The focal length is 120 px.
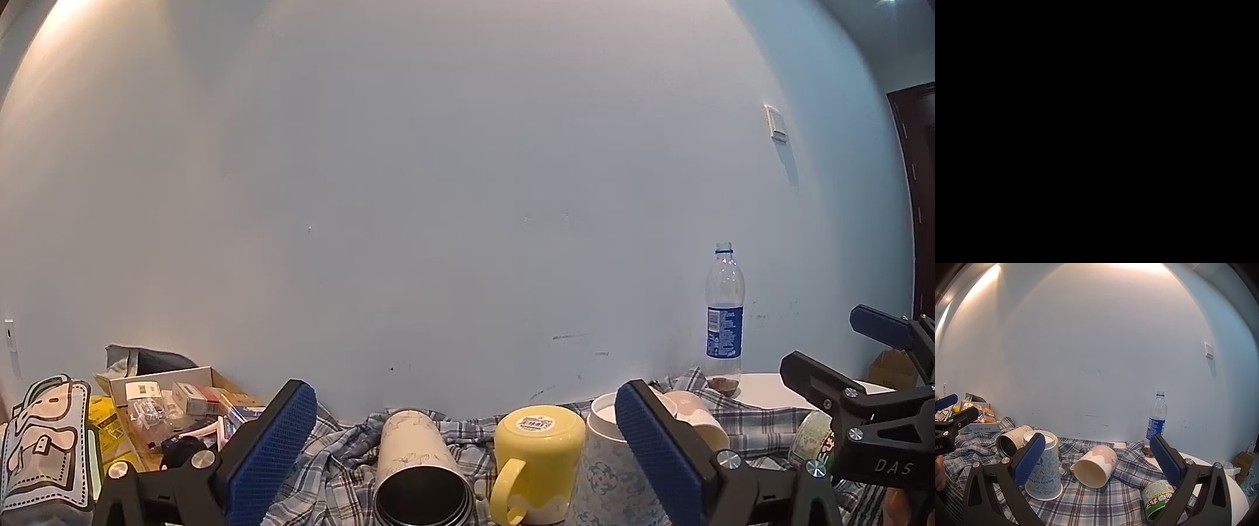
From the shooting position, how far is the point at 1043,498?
0.172 m

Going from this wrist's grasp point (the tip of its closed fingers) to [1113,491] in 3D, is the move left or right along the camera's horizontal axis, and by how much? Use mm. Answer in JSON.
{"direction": "right", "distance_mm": 37}

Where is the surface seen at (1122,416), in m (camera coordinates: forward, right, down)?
(0.513, 0.109, 0.080)

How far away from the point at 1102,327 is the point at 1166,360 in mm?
330

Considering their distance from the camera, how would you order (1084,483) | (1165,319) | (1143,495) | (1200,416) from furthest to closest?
(1200,416) > (1165,319) > (1084,483) > (1143,495)

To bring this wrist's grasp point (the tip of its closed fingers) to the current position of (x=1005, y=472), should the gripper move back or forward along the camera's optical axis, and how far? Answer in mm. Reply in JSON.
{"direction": "back", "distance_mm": 79}

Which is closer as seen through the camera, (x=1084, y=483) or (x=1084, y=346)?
(x=1084, y=483)

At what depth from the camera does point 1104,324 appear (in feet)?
1.561

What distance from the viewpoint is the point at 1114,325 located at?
18.78 inches

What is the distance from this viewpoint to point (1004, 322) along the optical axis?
0.452 metres

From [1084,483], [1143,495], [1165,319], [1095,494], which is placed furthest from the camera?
[1165,319]

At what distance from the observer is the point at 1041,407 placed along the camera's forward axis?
1.643 feet

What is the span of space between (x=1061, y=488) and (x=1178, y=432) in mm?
599

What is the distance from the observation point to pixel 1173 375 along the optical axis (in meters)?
0.503

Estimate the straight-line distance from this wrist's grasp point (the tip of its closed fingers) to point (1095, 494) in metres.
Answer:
0.192

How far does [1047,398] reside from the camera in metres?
0.498

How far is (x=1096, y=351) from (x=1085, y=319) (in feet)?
0.542

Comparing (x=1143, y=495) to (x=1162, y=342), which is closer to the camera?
(x=1143, y=495)

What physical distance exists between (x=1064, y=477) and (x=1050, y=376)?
38.7cm

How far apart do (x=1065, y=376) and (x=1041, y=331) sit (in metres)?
0.253

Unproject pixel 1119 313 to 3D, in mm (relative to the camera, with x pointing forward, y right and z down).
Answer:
(471, 109, -391)

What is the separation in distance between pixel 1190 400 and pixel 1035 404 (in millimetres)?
756

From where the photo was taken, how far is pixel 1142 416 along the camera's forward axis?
20.28 inches

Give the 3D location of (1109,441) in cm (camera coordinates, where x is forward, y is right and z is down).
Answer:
(52.1, 5.9, 18.8)

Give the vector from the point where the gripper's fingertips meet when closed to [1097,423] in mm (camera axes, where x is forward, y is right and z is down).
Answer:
(384, 3, 71)

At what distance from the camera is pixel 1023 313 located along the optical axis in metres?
0.454

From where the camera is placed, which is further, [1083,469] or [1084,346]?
[1084,346]
